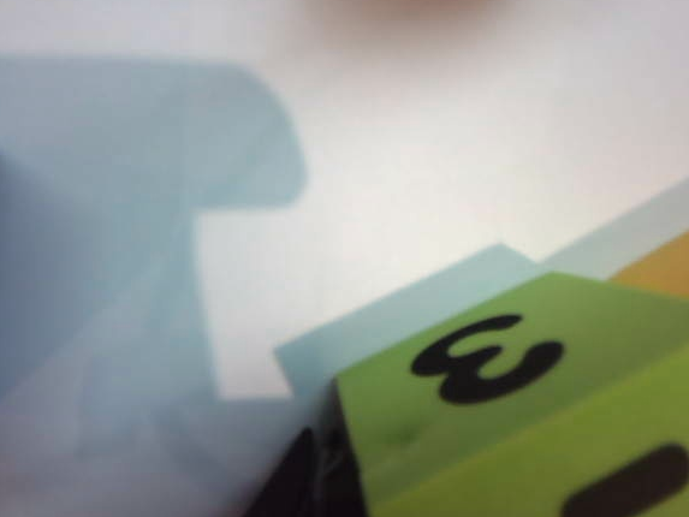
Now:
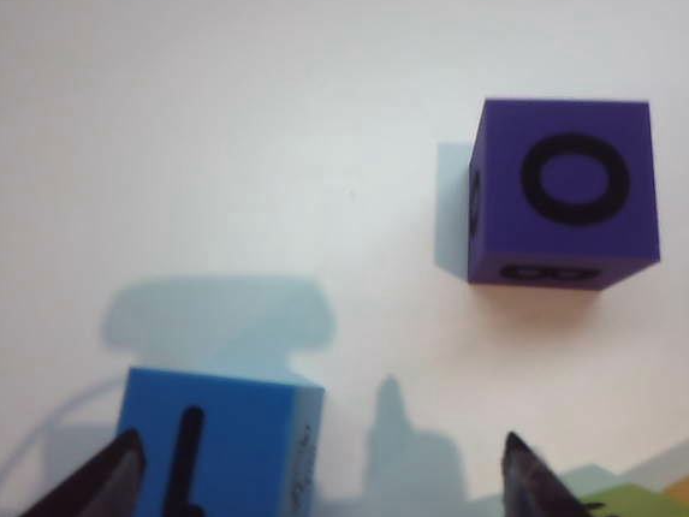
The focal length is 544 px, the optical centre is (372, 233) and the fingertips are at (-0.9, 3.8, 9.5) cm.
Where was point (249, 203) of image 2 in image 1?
out of view
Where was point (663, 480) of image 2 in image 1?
[615, 260]
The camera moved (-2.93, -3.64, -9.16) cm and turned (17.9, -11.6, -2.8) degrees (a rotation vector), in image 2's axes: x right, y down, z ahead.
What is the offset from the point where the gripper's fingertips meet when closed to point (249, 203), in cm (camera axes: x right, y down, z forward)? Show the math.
Match in image 1: out of view, so can't triangulate
Depth ≈ 22.7 cm
Right of the camera = (x - centre x) · depth / focal length = (249 - 372) · 22.7 / 544 = -5.1 cm
Down from the camera = (y - centre y) · depth / focal length = (203 - 233) · 22.7 / 544 = -1.3 cm
From the fingertips = (right, down, depth) - fingertips = (-5.1, -1.3, 22.7) - (-0.9, 3.8, 9.5) = (-4.2, -5.1, 13.2) cm
Between the fingers? no
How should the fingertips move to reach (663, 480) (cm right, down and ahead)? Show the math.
Match in image 1: (615, 260)
Lens distortion: small
Without the rotation = (615, 260) rotated by (-17.9, 11.6, 2.8) degrees = (783, 473)
Shift in x = 783 - 663 = 120 px
Pixels from centre = 783 - 372 = 411 px
Depth = (focal length · move right - pixels from centre · move ahead) / shift = (544 · (-2.93) - 411 · (-9.16)) / 120 = (-1593.92 - (-3764.76)) / 120 = 2170.84 / 120 = 18.1 cm
Right of the camera = (x - centre x) · depth / focal length = (663 - 372) · 18.1 / 544 = 9.7 cm
Down from the camera = (y - centre y) · depth / focal length = (480 - 233) · 18.1 / 544 = 8.2 cm
From the fingertips = (right, down, depth) - fingertips = (9.7, 8.2, 18.1) - (-0.9, 3.8, 9.5) = (10.6, 4.4, 8.6) cm
Between the fingers? no
